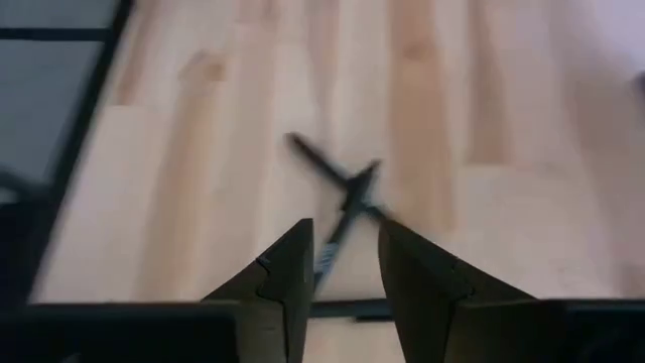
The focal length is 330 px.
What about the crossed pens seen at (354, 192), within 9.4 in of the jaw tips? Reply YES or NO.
YES
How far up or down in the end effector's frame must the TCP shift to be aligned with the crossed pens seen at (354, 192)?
down by 1.1 in
